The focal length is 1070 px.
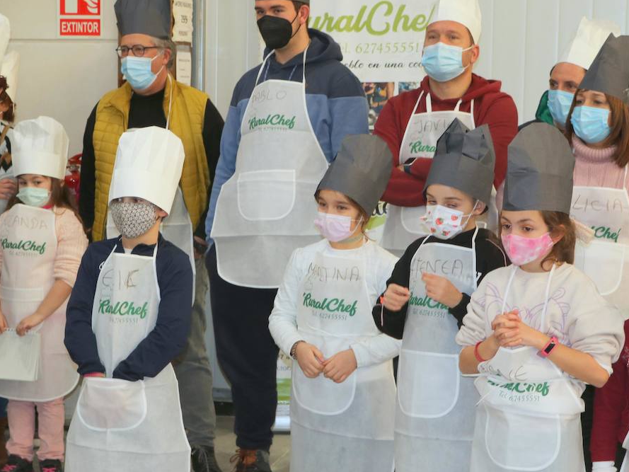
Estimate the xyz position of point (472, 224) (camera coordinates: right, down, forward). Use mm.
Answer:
(382, -27, 2576)

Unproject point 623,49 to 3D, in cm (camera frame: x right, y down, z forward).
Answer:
(81, -49, 277)

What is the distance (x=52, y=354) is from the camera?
3.82 metres

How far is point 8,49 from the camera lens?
4725 mm

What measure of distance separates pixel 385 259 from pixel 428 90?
0.64 meters

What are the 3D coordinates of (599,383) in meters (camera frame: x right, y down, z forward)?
(0.61, 0.32, 2.26)

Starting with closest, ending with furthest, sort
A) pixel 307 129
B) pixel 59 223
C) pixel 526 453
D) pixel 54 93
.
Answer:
1. pixel 526 453
2. pixel 307 129
3. pixel 59 223
4. pixel 54 93

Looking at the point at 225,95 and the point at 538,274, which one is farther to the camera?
the point at 225,95

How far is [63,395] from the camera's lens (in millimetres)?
3834

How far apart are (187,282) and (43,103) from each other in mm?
2429

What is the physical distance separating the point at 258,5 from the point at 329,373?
1.26m

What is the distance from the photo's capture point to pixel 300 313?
9.07 feet

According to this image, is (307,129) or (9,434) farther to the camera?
(9,434)

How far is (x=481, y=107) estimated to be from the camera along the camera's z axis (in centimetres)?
299

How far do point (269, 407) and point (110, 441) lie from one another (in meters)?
0.97

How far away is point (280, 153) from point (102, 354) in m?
0.88

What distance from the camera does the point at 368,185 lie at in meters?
2.68

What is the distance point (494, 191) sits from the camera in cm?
300

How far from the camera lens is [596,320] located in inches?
89.6

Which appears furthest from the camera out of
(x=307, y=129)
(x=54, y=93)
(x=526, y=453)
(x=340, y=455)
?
(x=54, y=93)

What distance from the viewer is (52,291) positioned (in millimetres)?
3751

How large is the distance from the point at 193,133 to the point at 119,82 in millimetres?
1231

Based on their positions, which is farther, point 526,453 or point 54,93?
point 54,93
